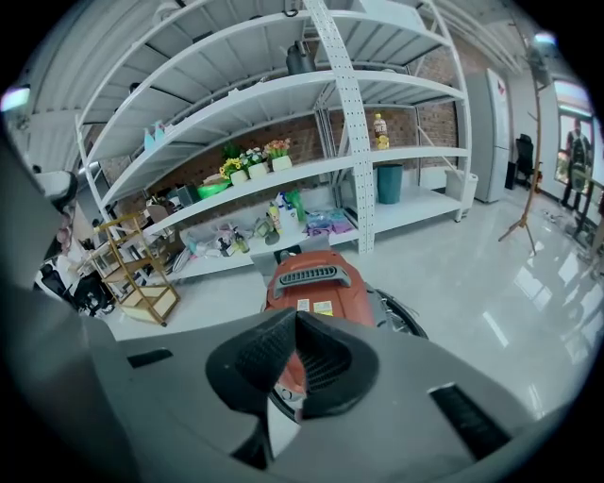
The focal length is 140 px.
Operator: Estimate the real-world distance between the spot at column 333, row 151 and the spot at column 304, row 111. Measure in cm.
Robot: approximately 40.2 cm
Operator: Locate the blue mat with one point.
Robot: This photo doesn't show any blue mat.
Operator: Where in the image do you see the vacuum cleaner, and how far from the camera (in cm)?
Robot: column 316, row 289, 26.9 cm
